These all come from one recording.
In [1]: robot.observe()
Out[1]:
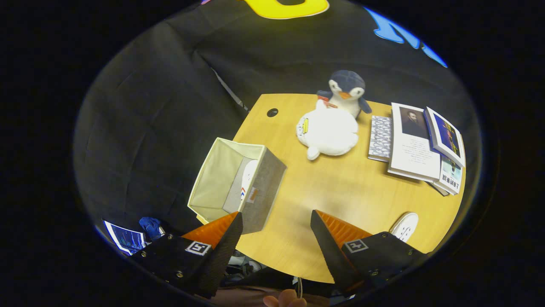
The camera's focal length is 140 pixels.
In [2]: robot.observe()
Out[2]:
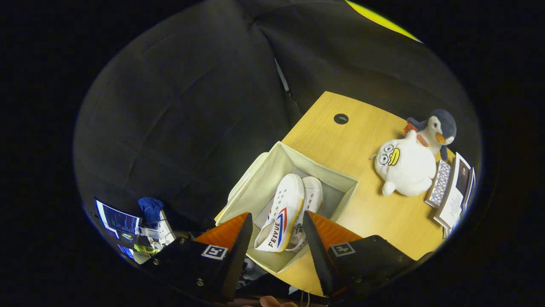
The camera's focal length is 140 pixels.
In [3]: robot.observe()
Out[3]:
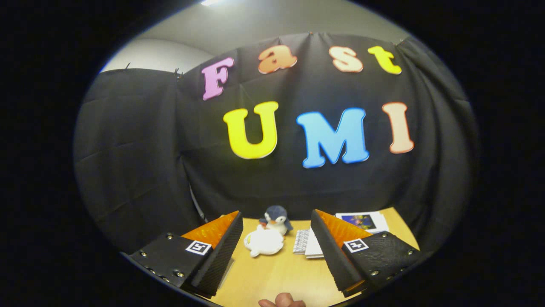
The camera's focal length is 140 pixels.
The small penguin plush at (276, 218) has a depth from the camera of 579mm.
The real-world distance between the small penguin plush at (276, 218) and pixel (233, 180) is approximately 437mm.
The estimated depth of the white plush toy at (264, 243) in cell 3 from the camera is 498mm.
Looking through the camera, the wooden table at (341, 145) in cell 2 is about 437mm away.
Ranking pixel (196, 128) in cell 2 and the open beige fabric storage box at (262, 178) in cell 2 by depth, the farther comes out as pixel (196, 128) in cell 2.
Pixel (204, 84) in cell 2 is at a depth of 532mm.
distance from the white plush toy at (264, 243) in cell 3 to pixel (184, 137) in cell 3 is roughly 1018mm
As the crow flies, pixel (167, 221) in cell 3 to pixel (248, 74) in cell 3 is 1371mm.
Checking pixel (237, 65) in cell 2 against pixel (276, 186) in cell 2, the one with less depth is pixel (276, 186) in cell 2.
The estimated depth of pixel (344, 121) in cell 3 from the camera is 615mm.
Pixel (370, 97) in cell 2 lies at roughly 452mm from the camera.
